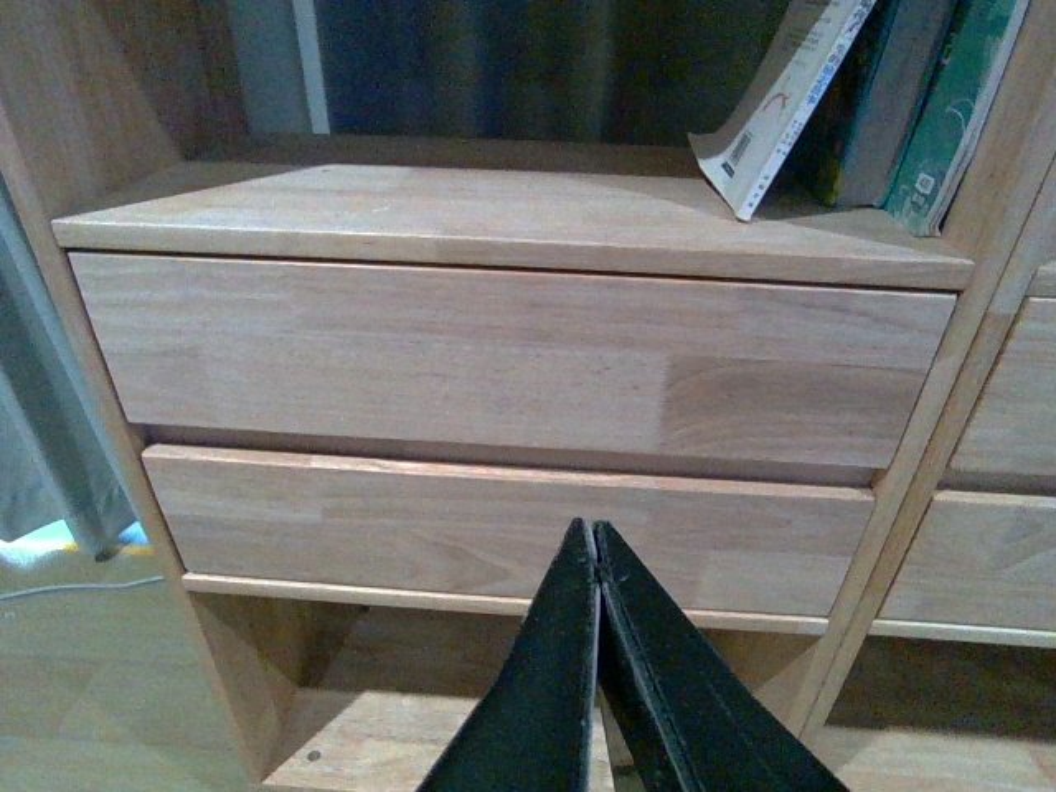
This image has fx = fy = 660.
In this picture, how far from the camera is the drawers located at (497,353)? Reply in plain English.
The drawers located at (497,353) sits 42.4 cm from the camera.
